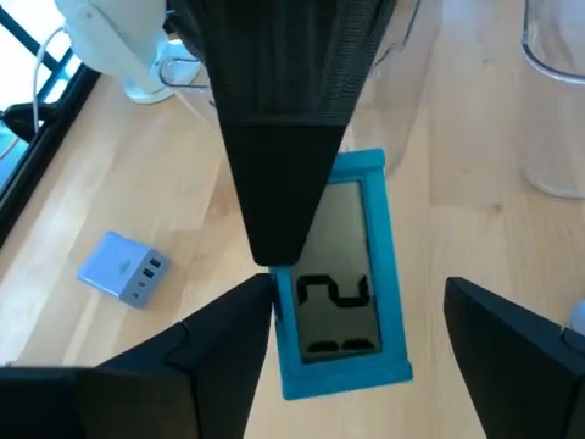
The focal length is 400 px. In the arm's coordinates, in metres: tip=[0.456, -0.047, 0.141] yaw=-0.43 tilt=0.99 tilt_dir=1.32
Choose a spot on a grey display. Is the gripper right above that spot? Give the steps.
Grey display: pixel (341, 287)
Spot straight below the gripper: (357, 292)
Gap right in the picture ≈ -0.003 m
Gap up in the picture ≈ -0.001 m
Picture right, in the arm's axes = (cos(yaw), sin(yaw)) = (cos(-0.43), sin(-0.43)) = (0.909, -0.417)
Picture up, in the arm's axes = (-sin(yaw), cos(yaw)) = (0.417, 0.909)
Move = gap right * picture right + gap up * picture up = -0.003 * (0.909, -0.417) + (-0.001) * (0.417, 0.909) = (-0.003, 0.000) m
New position = tip + move = (0.456, -0.047) + (-0.003, 0.000) = (0.453, -0.047) m
Distance to move = sqrt((-0.003)^2 + 0.000^2) = 0.003 m
Lined up (within 0.02 m)? 0.003 < 0.02, so yes
